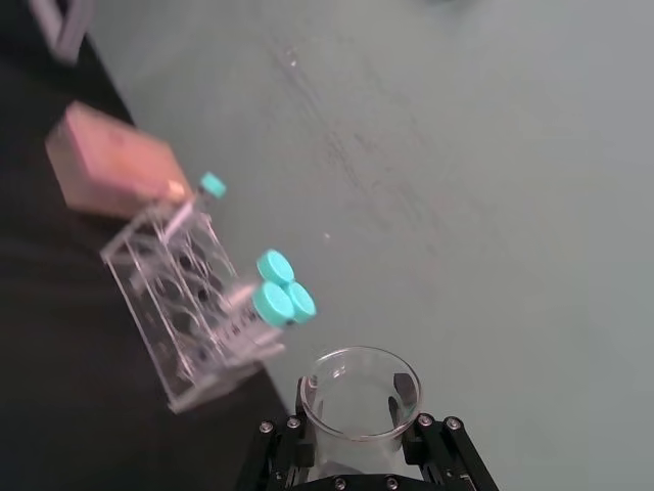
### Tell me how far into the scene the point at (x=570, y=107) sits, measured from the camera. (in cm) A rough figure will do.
It's about 48 cm away.

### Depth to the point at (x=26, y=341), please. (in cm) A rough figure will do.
Roughly 27 cm from the viewpoint.

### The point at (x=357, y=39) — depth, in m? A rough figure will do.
The camera is 0.56 m from the point at (x=357, y=39).

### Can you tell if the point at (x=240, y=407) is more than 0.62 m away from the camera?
Nope

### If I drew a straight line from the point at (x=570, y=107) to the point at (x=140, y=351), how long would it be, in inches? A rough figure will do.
approx 21 in

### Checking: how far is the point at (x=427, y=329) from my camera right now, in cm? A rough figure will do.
Around 53 cm.

